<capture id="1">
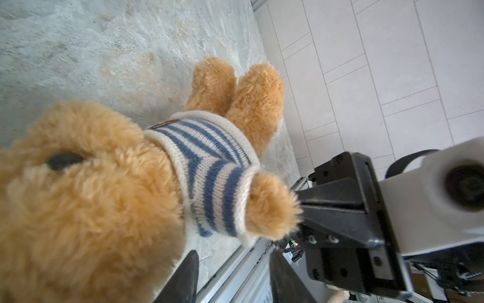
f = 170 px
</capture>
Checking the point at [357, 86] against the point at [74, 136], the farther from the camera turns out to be the point at [357, 86].
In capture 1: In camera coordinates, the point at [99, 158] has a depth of 84 mm.
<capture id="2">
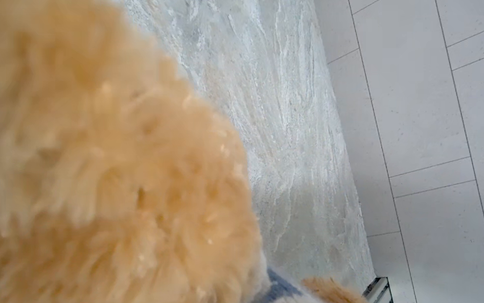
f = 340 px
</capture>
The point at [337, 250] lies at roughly 521 mm from the camera.
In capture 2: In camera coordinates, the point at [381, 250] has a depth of 714 mm.
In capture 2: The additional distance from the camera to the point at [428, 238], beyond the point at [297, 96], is 143 mm.
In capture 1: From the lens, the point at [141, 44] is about 245 mm away.
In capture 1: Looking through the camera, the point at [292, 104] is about 726 mm away.
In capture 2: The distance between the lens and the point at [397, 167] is 709 mm.
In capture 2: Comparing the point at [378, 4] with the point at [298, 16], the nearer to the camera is the point at [298, 16].
